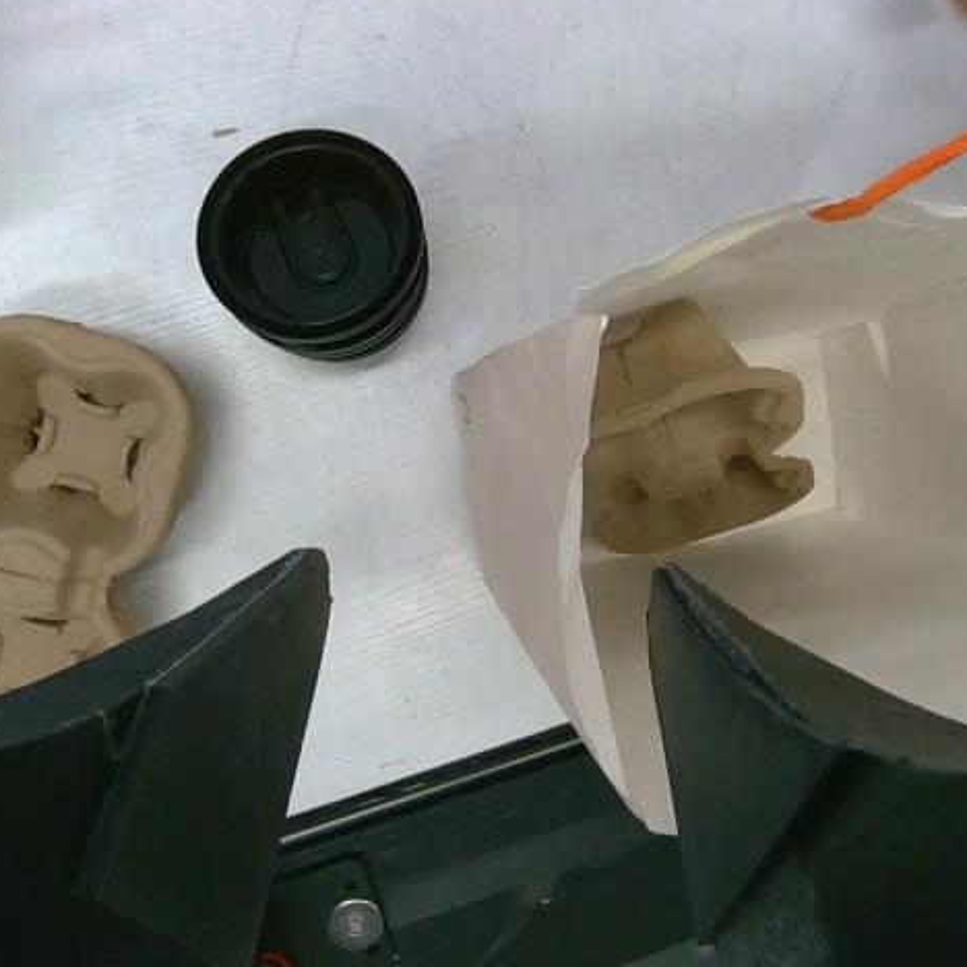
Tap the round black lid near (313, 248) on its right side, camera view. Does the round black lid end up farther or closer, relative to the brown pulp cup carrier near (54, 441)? Closer.
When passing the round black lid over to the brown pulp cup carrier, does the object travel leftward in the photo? Yes.
